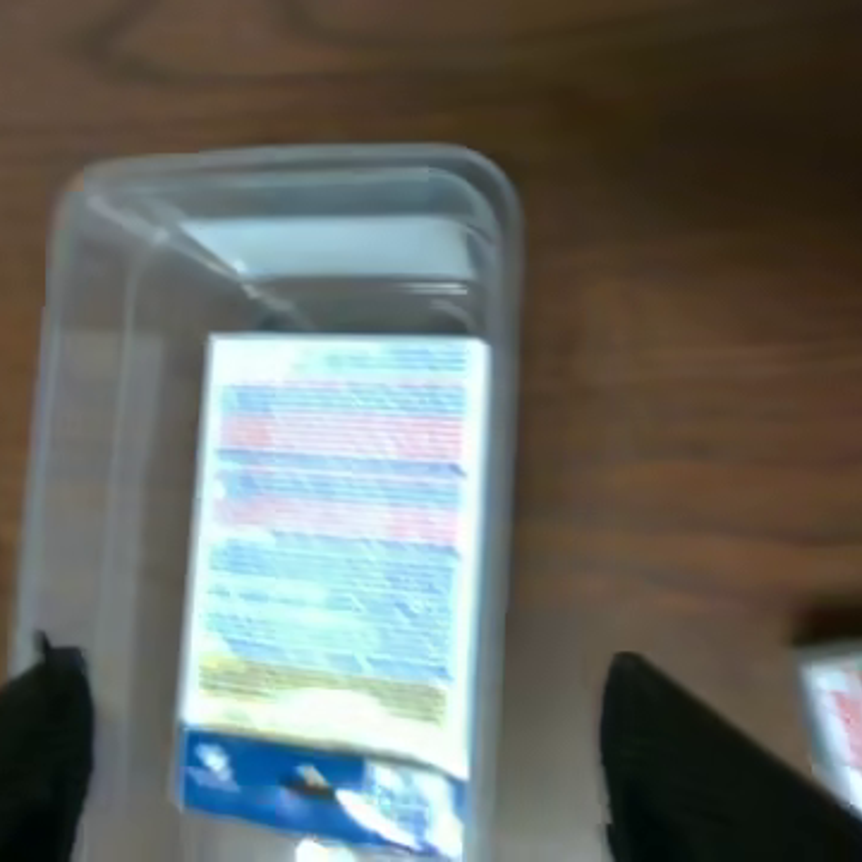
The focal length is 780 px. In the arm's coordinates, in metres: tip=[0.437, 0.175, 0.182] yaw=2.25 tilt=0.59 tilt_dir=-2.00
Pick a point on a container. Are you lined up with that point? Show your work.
Container: at (290, 238)
Going straight down, the gripper lands at: (492, 582)
Error right in the image ≈ -0.059 m
Error up in the image ≈ 0.109 m
Image right, in the arm's axes = (cos(yaw), sin(yaw)) = (cos(2.25), sin(2.25)) = (-0.628, 0.778)
Image up, in the arm's axes = (-sin(yaw), cos(yaw)) = (-0.778, -0.628)
Move = error right × image right + error up × image up = -0.059 × (-0.628, 0.778) + 0.109 × (-0.778, -0.628) = (-0.048, -0.114) m
Target = tip + move = (0.437, 0.175) + (-0.048, -0.114) = (0.389, 0.061) m
Distance to move = √((-0.048)² + (-0.114)²) = 0.124 m
Lined up (within 0.02 m)? 0.124 ≥ 0.02, so no
